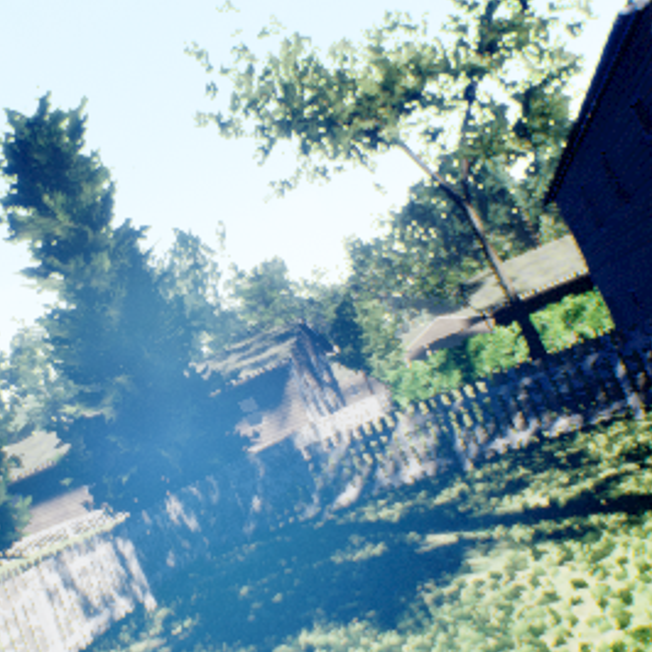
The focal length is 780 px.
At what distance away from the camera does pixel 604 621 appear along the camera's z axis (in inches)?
218

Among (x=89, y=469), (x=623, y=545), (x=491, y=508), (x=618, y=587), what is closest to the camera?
(x=618, y=587)

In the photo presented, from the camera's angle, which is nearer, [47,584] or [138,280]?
[47,584]

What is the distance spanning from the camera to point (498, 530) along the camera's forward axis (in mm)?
9078

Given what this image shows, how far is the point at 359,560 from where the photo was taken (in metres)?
10.0

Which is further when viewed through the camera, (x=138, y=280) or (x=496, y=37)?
(x=496, y=37)

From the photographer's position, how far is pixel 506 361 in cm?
3877

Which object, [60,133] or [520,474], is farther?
[60,133]

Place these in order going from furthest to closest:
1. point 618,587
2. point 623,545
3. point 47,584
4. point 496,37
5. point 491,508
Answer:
point 496,37 > point 491,508 > point 47,584 > point 623,545 > point 618,587

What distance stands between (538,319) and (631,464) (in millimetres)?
29028

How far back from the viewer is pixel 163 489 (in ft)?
61.5

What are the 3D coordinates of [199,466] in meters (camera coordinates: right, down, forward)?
(-3.10, 3.38, 18.23)

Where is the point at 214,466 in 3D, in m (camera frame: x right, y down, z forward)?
(-2.73, 3.34, 18.09)

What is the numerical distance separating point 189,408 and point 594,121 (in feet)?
39.3

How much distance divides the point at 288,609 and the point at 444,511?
9.50ft

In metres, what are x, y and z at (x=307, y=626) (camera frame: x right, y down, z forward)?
(-0.24, 3.00, 7.77)

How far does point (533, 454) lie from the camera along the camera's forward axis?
43.5 ft

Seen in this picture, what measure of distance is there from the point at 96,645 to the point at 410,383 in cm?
3008

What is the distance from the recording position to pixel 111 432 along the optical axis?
57.2 ft

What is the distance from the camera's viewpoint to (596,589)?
6.17 meters

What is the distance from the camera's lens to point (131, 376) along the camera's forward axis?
18.5 m

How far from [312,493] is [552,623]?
29.1 feet

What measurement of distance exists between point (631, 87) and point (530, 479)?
9.10 metres
